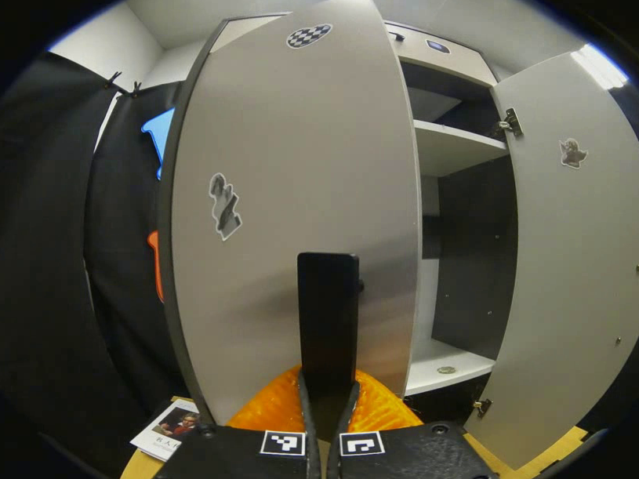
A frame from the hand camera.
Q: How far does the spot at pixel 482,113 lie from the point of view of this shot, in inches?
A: 12.5
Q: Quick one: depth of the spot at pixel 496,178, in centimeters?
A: 33.1
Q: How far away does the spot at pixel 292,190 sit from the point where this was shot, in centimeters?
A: 17.1
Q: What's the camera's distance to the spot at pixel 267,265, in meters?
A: 0.176
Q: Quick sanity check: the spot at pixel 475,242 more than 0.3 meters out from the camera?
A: yes
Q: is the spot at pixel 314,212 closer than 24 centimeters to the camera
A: yes
